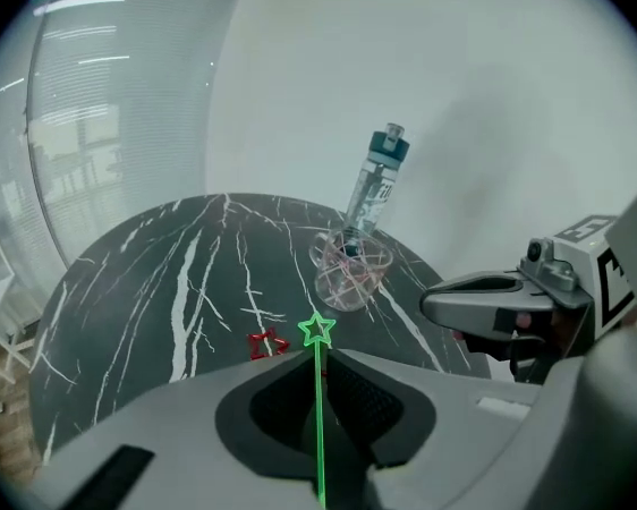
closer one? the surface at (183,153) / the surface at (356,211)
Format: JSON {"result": "surface at (356,211)"}
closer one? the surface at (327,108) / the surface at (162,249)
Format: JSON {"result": "surface at (162,249)"}
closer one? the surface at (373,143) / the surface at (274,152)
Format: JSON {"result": "surface at (373,143)"}
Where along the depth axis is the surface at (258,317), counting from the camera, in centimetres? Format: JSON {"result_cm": 19.5}
